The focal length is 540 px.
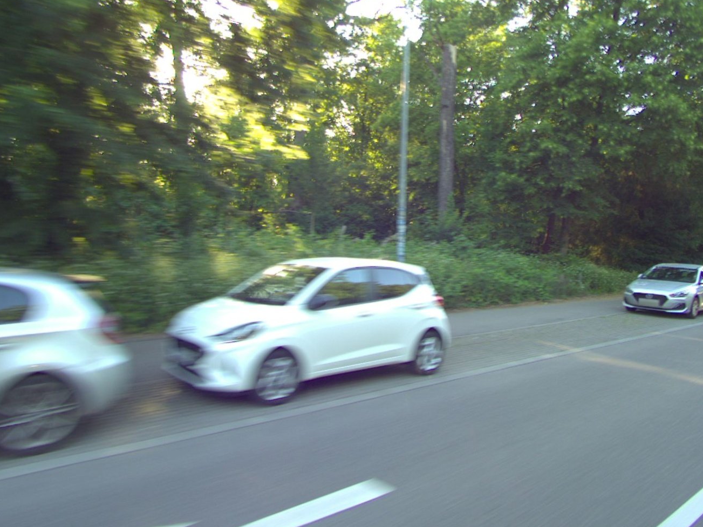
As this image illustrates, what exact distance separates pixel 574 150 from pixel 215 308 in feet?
60.7

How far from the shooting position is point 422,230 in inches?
868

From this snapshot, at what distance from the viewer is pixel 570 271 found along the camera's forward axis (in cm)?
2072

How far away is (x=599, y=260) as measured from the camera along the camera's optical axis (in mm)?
26390

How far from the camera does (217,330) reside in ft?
17.8

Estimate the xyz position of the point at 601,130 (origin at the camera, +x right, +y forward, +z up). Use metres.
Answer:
(8.99, 19.68, 4.63)

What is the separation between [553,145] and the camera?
862 inches

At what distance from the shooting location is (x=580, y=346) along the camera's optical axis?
9617 millimetres

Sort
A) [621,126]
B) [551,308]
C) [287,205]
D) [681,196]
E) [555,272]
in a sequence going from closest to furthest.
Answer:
[551,308] < [621,126] < [555,272] < [681,196] < [287,205]

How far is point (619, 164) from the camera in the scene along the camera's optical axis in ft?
73.6

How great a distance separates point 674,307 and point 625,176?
1291 centimetres

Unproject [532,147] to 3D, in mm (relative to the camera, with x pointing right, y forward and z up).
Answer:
(7080, 21303, 4372)

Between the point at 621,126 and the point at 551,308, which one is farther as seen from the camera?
the point at 621,126

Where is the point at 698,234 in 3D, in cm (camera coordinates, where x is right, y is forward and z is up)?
(1683, 2679, 136)

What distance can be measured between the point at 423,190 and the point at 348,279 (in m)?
19.2

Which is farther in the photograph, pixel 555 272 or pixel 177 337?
pixel 555 272

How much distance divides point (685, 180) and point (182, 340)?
88.4 feet

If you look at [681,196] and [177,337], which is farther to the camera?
[681,196]

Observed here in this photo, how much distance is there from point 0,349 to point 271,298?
2729 mm

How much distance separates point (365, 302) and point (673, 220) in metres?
24.0

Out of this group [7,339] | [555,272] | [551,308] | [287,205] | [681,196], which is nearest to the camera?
[7,339]

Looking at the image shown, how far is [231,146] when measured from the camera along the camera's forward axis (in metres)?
10.8

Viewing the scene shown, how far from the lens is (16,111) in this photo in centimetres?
607
